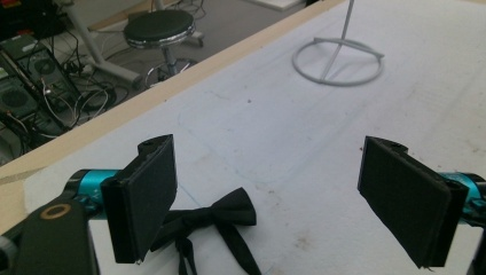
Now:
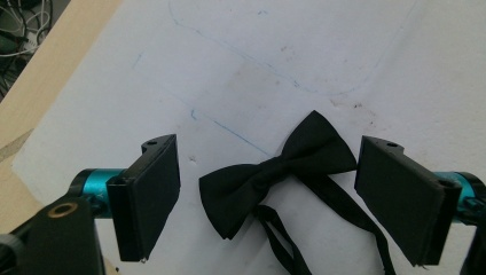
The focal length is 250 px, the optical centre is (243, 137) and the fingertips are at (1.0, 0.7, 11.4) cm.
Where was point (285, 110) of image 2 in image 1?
[225, 184]
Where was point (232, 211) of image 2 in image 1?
[162, 232]
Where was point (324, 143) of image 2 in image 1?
[241, 208]
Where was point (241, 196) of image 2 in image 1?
[171, 225]
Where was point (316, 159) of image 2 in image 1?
[233, 215]
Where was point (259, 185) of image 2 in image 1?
[187, 220]
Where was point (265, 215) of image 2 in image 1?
[184, 252]
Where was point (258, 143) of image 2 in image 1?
[199, 201]
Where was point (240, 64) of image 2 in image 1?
[207, 153]
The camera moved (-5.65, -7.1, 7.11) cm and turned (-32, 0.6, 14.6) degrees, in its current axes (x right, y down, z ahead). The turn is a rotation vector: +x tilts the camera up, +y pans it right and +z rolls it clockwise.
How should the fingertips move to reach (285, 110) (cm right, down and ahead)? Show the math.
Same point in image 1: (225, 184)
Lens distortion: small
Corrected for the turn = (225, 184) rotated by (32, -0.6, -14.6) degrees = (216, 45)
Parallax in x = 216 - 285 = -69 px
Pixels from centre = 216 - 243 = -27 px
Depth = (focal length * move right - pixels from centre * move ahead) / parallax = (250 * (-5.65) - (-27) * 7.11) / (-69) = (-1412.5 - (-191.97)) / (-69) = -1220.53 / (-69) = 17.7 cm
Right of the camera = (x - centre x) * depth / focal length = (285 - 243) * 17.7 / 250 = 3.0 cm
Down from the camera = (y - centre y) * depth / focal length = (110 - 137) * 17.7 / 250 = -1.9 cm
From the fingertips = (right, down, depth) - fingertips = (3.0, -1.9, 17.7) - (1.0, 0.7, 11.4) = (2.0, -2.6, 6.3) cm
Between the fingers? no
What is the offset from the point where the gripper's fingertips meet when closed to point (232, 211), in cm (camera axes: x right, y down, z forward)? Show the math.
Same point in image 1: (162, 232)
Lens distortion: small
Corrected for the turn = (162, 232) rotated by (32, -0.6, -14.6) degrees = (172, 106)
Parallax in y = 106 - 211 = -105 px
Pixels from centre = 106 - 137 = -31 px
Depth = (focal length * move down - pixels from centre * move ahead) / parallax = (250 * (-7.1) - (-31) * 7.11) / (-105) = (-1775 - (-220.41)) / (-105) = -1554.59 / (-105) = 14.8 cm
Right of the camera = (x - centre x) * depth / focal length = (232 - 243) * 14.8 / 250 = -0.7 cm
Down from the camera = (y - centre y) * depth / focal length = (211 - 137) * 14.8 / 250 = 4.4 cm
From the fingertips = (right, down, depth) - fingertips = (-0.7, 4.4, 14.8) - (1.0, 0.7, 11.4) = (-1.7, 3.7, 3.4) cm
Between the fingers? no
